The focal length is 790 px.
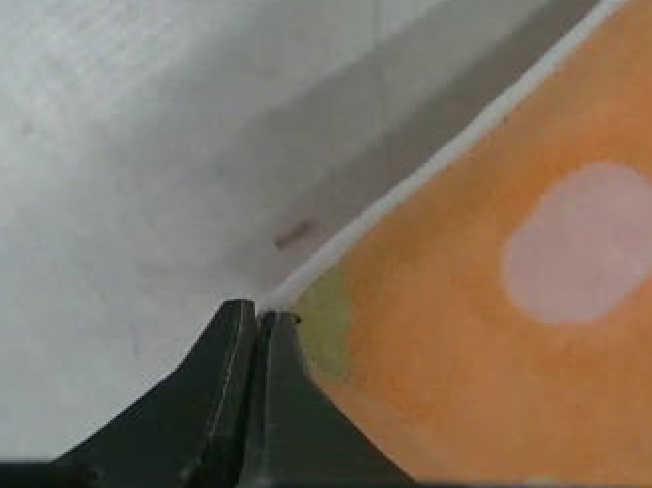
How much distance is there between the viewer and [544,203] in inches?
7.90

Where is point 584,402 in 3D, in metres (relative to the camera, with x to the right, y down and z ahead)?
(0.069, 0.043, 0.217)

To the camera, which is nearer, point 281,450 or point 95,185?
point 281,450

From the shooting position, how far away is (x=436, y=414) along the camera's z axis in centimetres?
21.0

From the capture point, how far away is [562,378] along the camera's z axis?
0.21 metres

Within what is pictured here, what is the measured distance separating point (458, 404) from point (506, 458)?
0.86 inches

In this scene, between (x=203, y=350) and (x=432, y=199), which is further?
(x=432, y=199)

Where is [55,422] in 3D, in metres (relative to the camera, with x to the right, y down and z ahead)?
(-0.074, 0.049, 0.211)

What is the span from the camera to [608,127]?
0.20 metres

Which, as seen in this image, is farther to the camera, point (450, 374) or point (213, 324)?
point (450, 374)

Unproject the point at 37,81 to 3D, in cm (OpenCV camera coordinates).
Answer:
(-6.8, -3.8, 18.1)

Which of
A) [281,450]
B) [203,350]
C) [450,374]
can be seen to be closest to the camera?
[281,450]

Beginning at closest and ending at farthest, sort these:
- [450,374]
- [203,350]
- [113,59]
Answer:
[203,350], [113,59], [450,374]

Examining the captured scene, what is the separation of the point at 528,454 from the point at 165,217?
4.58 inches

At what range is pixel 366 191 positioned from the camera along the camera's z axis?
198 mm

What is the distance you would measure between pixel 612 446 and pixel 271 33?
0.472ft

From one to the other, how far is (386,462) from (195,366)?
0.131 feet

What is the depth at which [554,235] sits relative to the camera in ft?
0.67

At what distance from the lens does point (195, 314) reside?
0.671ft

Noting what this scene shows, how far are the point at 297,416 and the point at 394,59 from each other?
0.383 ft

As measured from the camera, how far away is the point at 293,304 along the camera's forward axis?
0.653ft

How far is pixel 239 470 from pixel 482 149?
135 millimetres

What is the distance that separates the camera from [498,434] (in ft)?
0.70
